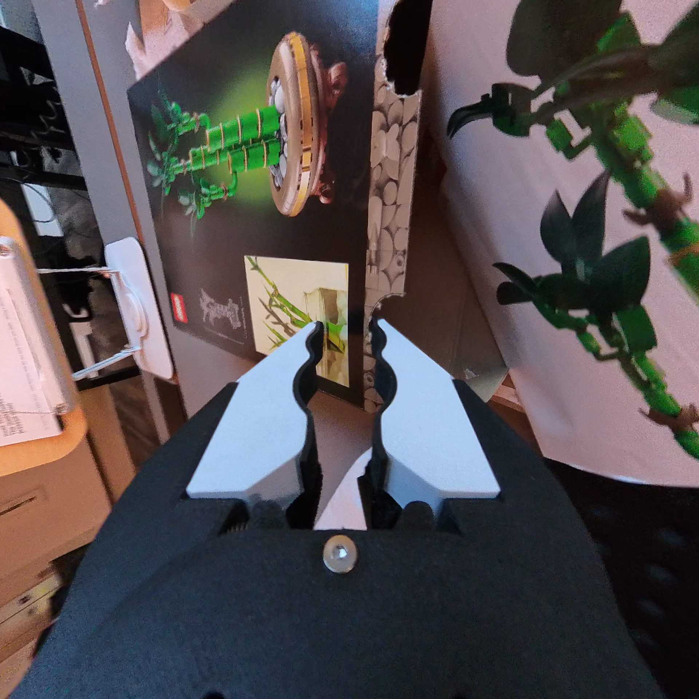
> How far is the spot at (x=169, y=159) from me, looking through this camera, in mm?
Around 211 millimeters
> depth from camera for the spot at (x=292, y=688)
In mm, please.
Around 38 millimeters
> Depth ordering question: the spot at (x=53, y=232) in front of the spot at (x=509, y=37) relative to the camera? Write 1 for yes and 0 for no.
0
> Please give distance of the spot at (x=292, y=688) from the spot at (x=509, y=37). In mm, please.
Around 189 millimeters
